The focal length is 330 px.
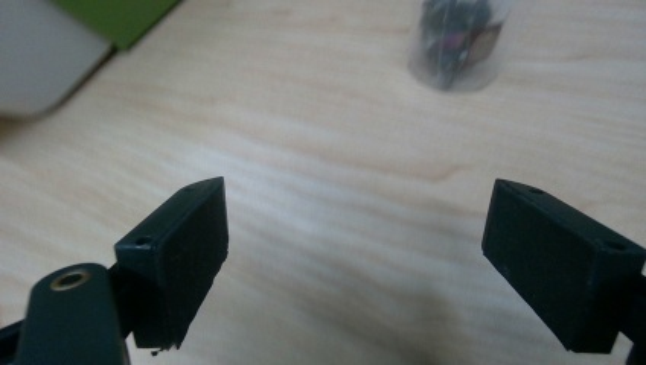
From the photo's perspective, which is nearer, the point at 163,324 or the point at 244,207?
the point at 163,324

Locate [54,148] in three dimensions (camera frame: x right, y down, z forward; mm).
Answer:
(-145, -18, 178)

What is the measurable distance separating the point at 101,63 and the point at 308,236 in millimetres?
190

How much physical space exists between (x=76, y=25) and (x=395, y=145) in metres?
0.195

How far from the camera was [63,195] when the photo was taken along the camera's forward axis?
160 mm

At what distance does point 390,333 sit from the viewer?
0.115 m

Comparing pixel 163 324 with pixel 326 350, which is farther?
pixel 326 350

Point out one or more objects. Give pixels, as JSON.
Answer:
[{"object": "small clear cup", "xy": [457, 38]}]

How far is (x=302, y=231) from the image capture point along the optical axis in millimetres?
138

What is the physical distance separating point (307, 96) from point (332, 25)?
6.9cm

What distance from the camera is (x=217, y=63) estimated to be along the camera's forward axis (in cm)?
20.7

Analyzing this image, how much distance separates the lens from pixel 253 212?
146mm

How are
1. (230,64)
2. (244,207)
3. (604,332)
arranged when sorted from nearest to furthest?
1. (604,332)
2. (244,207)
3. (230,64)

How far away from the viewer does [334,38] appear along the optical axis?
0.210m

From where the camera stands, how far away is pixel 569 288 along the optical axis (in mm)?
68

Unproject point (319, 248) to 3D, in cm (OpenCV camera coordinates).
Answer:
(-0.1, 2.7, 13.3)

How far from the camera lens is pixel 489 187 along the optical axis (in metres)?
0.142

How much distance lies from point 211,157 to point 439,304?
0.399 ft
